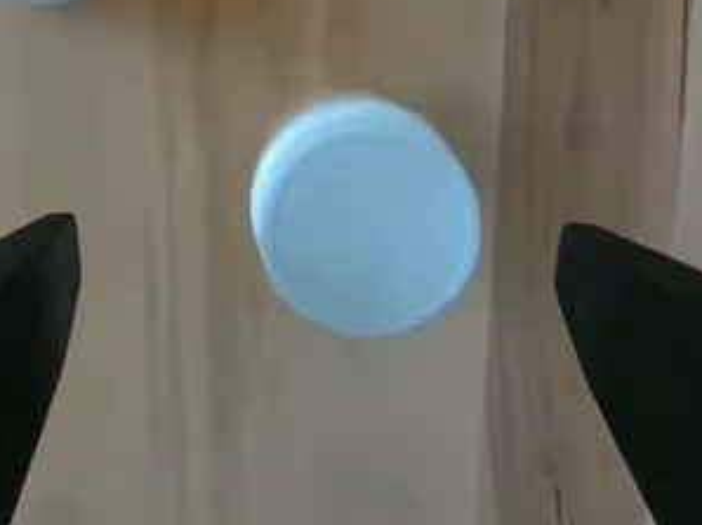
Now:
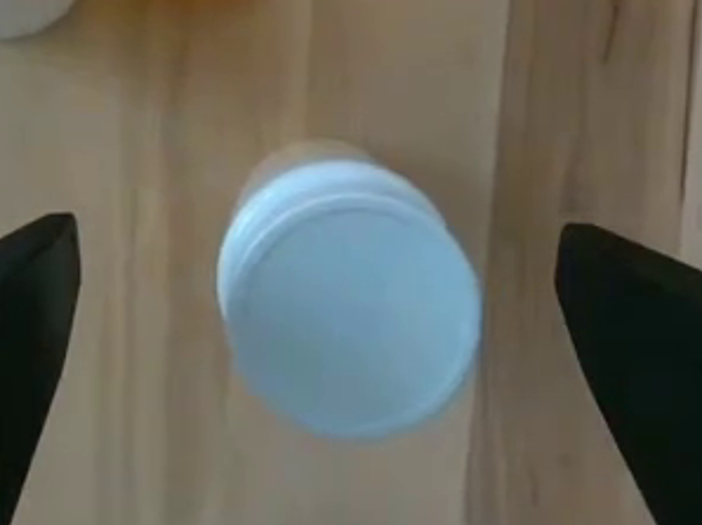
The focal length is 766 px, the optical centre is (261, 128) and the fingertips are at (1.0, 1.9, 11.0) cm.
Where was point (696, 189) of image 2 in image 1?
[693, 115]
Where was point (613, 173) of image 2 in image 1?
[615, 101]
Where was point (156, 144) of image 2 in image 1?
[190, 95]
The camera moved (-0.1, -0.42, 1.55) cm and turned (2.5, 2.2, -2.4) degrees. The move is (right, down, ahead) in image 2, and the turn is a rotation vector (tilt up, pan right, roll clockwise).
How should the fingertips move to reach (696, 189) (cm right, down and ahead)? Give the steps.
Match in image 1: (693, 115)
Lens distortion: small
Corrected for the turn = (693, 115) rotated by (-2.5, -2.2, 2.4) degrees = (655, 165)
Shift in x = 655 - 696 = -41 px
Pixels from centre = 655 - 261 = 394 px
Depth = (focal length × move right - pixels from centre × move ahead) / shift = (766 × (-0.1) - 394 × 1.55) / (-41) = (-76.6 - 610.7) / (-41) = -687.3 / (-41) = 16.8 cm
Right of the camera = (x - centre x) × depth / focal length = (696 - 261) × 16.8 / 766 = 9.5 cm
Down from the camera = (y - centre y) × depth / focal length = (189 - 128) × 16.8 / 766 = 1.3 cm
Offset = (right, down, depth) - fingertips = (9.5, 1.3, 16.8) - (1.0, 1.9, 11.0) = (8.5, -0.6, 5.8) cm
Would the fingertips close on that exact spot? no
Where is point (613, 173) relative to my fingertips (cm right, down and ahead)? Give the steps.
Match in image 1: (615, 101)
Lens distortion: small
Corrected for the turn = (615, 101) rotated by (-2.5, -2.2, 2.4) degrees = (580, 149)
Shift in x = 580 - 613 = -33 px
Pixels from centre = 580 - 261 = 319 px
Depth = (focal length × move right - pixels from centre × move ahead) / shift = (766 × (-0.1) - 319 × 1.55) / (-33) = (-76.6 - 494.45) / (-33) = -571.05 / (-33) = 17.3 cm
Right of the camera = (x - centre x) × depth / focal length = (613 - 261) × 17.3 / 766 = 7.9 cm
Down from the camera = (y - centre y) × depth / focal length = (173 - 128) × 17.3 / 766 = 1.0 cm
Offset = (right, down, depth) - fingertips = (7.9, 1.0, 17.3) - (1.0, 1.9, 11.0) = (6.9, -0.9, 6.3) cm
Would the fingertips close on that exact spot? no
